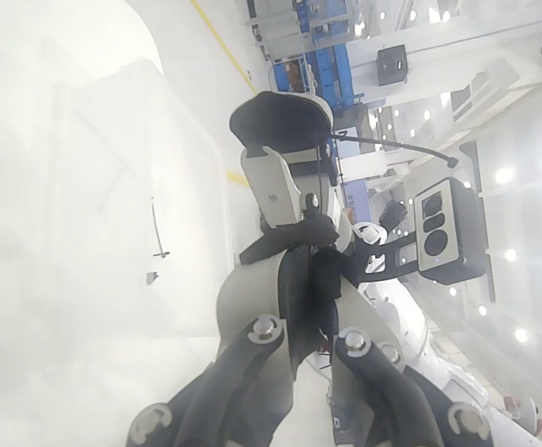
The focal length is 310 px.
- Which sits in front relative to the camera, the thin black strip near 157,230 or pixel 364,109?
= thin black strip near 157,230
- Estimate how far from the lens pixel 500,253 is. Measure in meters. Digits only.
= 6.09
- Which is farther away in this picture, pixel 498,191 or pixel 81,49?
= pixel 498,191
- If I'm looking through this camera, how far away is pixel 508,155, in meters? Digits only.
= 6.03
